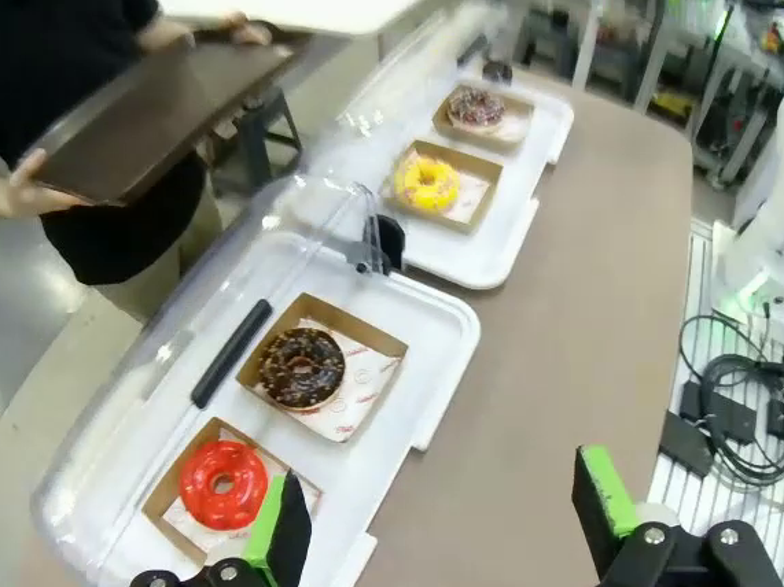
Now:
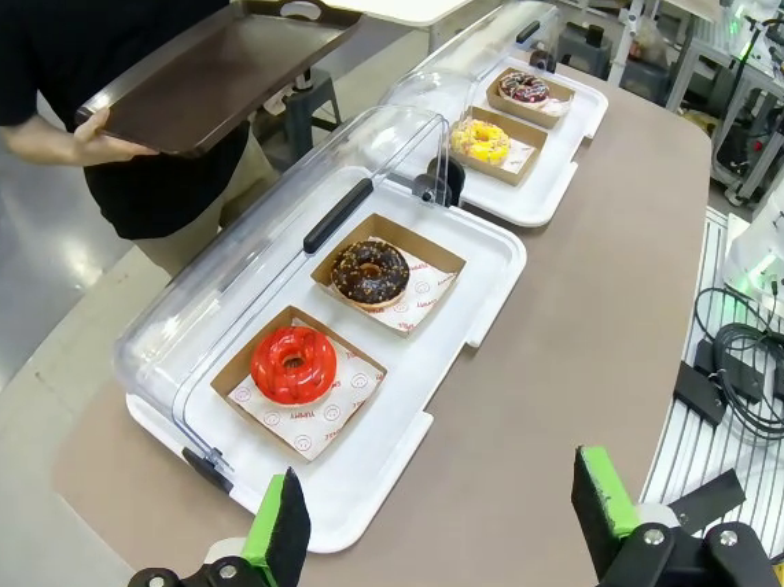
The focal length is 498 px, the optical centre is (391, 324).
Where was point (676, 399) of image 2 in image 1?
[660, 455]
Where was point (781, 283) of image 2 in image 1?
[774, 302]
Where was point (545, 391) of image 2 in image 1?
[505, 490]
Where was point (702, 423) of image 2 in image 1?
[688, 476]
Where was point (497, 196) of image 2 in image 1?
[447, 252]
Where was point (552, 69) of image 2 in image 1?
[509, 78]
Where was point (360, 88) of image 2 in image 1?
[315, 98]
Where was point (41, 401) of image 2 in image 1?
[19, 456]
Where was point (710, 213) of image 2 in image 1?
[694, 225]
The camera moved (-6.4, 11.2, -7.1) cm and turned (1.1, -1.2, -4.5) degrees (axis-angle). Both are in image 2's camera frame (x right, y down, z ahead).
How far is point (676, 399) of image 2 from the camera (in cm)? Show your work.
In image 1: (660, 455)
Lens distortion: too large to triangulate
Depth by eye ≈ 69.9 cm
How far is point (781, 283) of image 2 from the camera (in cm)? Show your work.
In image 1: (774, 302)
Lens distortion: too large to triangulate
Depth by eye ≈ 77.7 cm
